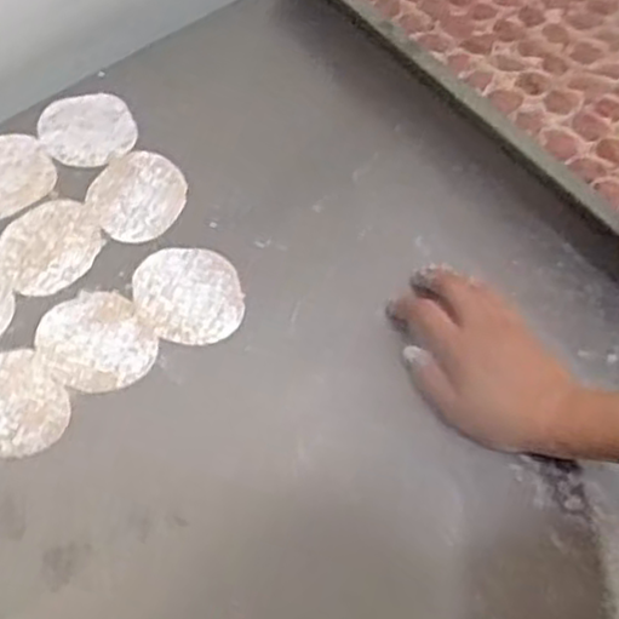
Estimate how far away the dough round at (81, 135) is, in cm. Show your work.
Endpoints: (36, 130), (138, 130)
True span ≈ 9.0 cm
Span in pixels = 138 - 36 = 102 px
Focal length ≈ 890 px
Depth = focal length × true span / span in pixels = 890 × 9.0 / 102 = 78.5 cm
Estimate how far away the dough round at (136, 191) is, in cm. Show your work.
Endpoints: (175, 164), (105, 234)
True span ≈ 8.2 cm
Span in pixels = √((175 - 105)² + (234 - 164)²) = 99 px
Depth = focal length × true span / span in pixels = 890 × 8.2 / 99 = 73.7 cm
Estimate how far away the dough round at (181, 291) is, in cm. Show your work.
Endpoints: (131, 297), (244, 297)
True span ≈ 8.7 cm
Span in pixels = 244 - 131 = 113 px
Depth = focal length × true span / span in pixels = 890 × 8.7 / 113 = 68.5 cm
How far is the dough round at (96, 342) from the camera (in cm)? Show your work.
Endpoints: (65, 300), (128, 387)
True span ≈ 8.0 cm
Span in pixels = √((128 - 65)² + (387 - 300)²) = 107 px
Depth = focal length × true span / span in pixels = 890 × 8.0 / 107 = 66.5 cm
